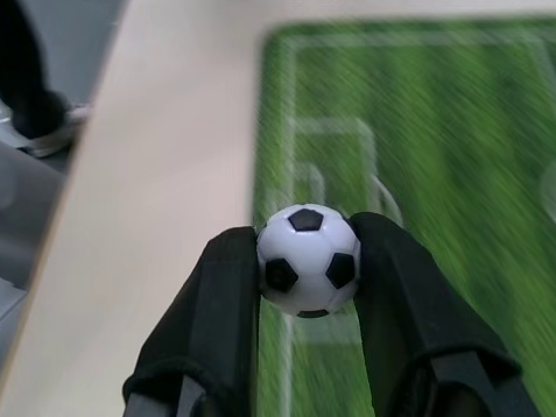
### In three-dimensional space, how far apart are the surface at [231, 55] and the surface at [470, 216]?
0.124 meters

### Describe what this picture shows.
A gripper with two black fingers holds a small black and white soccer ball above a pale table with a green mat printed like a soccer field.

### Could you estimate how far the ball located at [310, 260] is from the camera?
0.084 meters

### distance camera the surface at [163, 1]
0.229 meters

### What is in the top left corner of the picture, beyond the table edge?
It is part of a person's leg in dark clothing, with a shoe on the foot.

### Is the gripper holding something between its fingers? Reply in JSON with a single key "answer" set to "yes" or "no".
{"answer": "yes"}

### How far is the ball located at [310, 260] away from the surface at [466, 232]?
0.091 meters

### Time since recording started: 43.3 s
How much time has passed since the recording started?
43.3 s have passed since the recording started.

